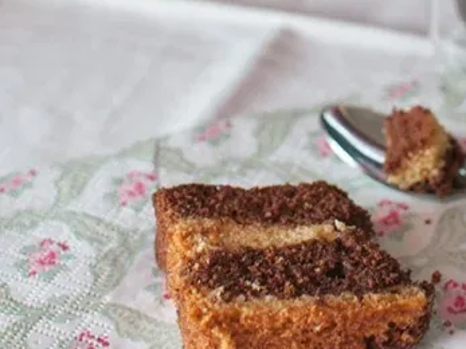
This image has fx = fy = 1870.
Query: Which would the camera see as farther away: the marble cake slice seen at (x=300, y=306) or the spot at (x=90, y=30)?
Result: Probably the spot at (x=90, y=30).
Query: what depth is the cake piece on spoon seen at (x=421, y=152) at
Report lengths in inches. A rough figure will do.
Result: Somewhere near 22 in.
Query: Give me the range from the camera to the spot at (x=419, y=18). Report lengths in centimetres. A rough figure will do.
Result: About 67 cm from the camera.
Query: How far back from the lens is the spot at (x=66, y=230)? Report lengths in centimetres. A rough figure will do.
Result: The spot at (x=66, y=230) sits about 54 cm away.
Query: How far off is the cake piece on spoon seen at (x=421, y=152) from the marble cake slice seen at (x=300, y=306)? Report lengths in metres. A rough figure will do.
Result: About 0.09 m apart.
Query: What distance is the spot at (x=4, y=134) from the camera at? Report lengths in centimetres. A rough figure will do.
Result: Maybe 60 cm.
